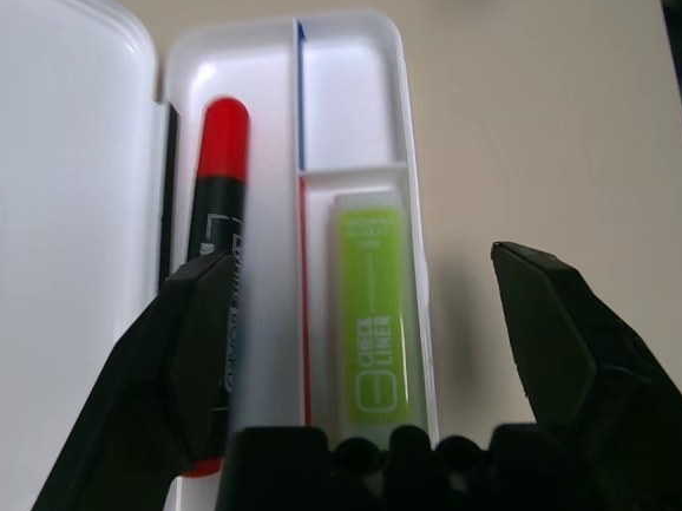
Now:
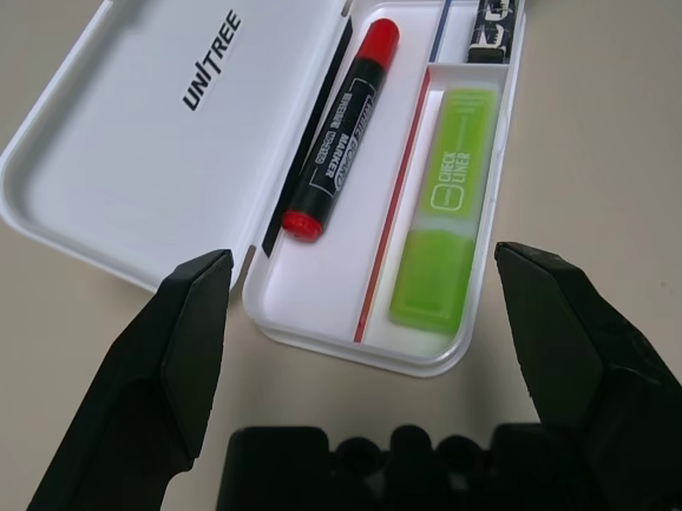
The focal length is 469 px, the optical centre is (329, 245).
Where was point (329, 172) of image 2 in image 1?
hidden
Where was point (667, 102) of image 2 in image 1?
[595, 178]
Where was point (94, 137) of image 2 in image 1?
out of view
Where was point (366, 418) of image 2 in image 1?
out of view
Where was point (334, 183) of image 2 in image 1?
[219, 397]
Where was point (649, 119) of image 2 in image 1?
[581, 207]
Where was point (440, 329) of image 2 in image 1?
out of view
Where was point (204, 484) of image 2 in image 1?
out of view
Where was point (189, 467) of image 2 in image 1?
on the gripper
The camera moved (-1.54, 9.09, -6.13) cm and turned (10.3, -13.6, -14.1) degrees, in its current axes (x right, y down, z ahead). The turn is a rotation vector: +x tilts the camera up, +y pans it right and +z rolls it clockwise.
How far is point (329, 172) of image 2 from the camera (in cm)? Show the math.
Same point in image 1: hidden, so can't triangulate
Depth by eye ≈ 19.7 cm
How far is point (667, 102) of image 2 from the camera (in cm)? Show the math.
Same point in image 1: (595, 178)
Lens distortion: small
Corrected for the turn = (595, 178) rotated by (-10.3, 13.6, 14.1) degrees = (769, 353)
Disparity in y = 353 − 102 = 251 px
Pixels from centre = 353 − 245 = 108 px
Depth = (focal length × move down − pixels from centre × move ahead) ÷ disparity = (469 × 9.09 − 108 × (-6.13)) ÷ 251 = (4263.21 − (-662.04)) ÷ 251 = 4925.25 ÷ 251 = 19.6 cm
